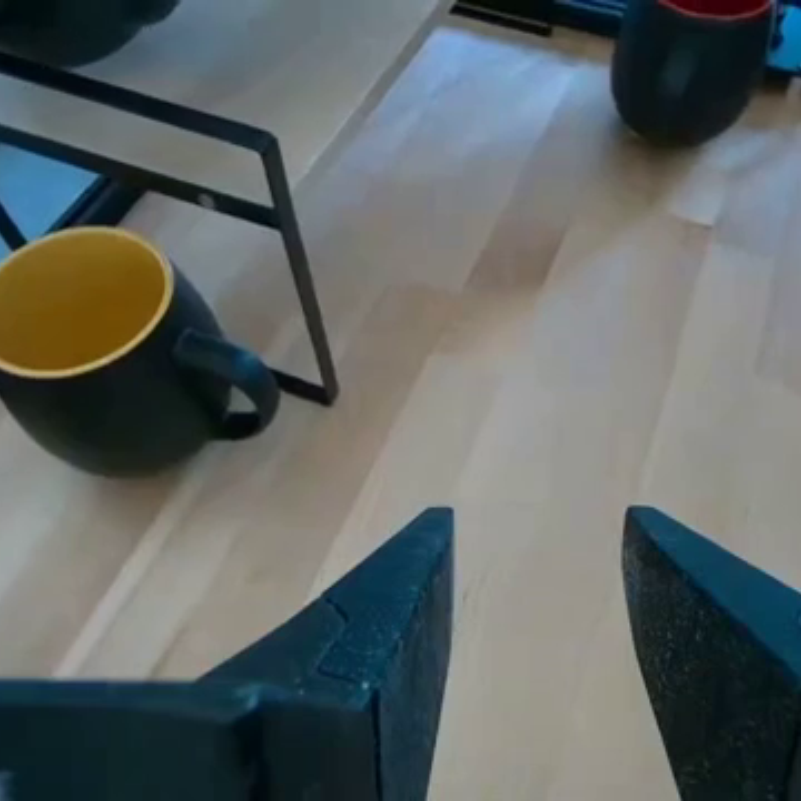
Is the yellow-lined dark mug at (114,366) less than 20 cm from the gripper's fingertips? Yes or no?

no

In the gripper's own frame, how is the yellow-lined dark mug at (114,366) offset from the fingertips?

left 16.1 cm; down 3.2 cm; forward 19.4 cm

